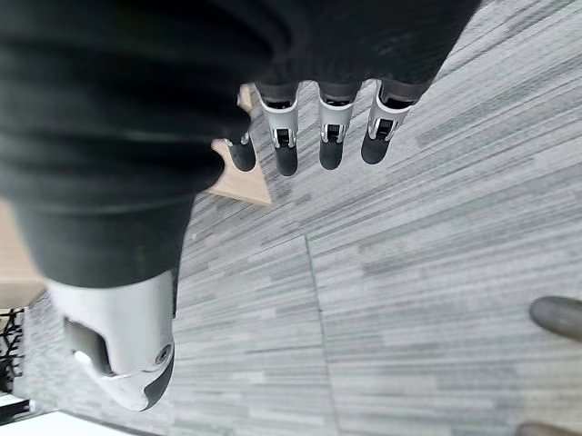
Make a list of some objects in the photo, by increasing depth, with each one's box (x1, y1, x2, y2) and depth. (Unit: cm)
- gray shoe: [529, 296, 582, 342]; 46.8 cm
- light wooden board: [208, 140, 272, 206]; 83.3 cm

